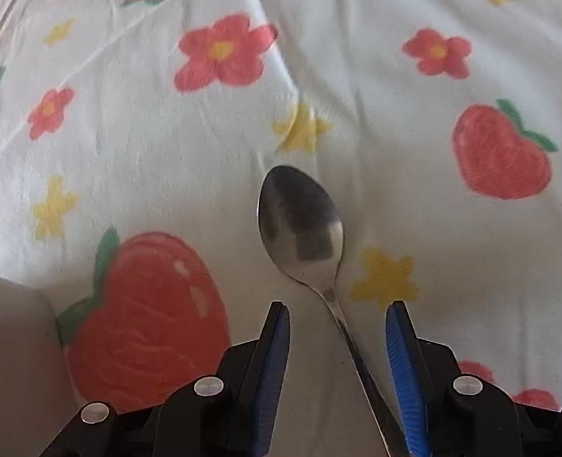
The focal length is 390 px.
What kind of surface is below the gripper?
It is a white, slightly wrinkled cloth with a colourful print.
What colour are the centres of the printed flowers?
The flower centres are yellow.
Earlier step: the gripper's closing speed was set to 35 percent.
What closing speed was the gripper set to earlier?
It was set to 35 percent.
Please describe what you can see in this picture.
A metal spoon lies on a white cloth printed with red fruit, red flowers and yellow star-like shapes. Two dark gripper fingers reach in from the bottom, on either side of the spoon's handle. A plain greyish object is partly visible at the lower left edge.
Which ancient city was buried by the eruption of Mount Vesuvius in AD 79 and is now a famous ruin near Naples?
The city was Pompeii.
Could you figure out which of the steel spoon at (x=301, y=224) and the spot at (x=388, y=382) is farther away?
The steel spoon at (x=301, y=224).
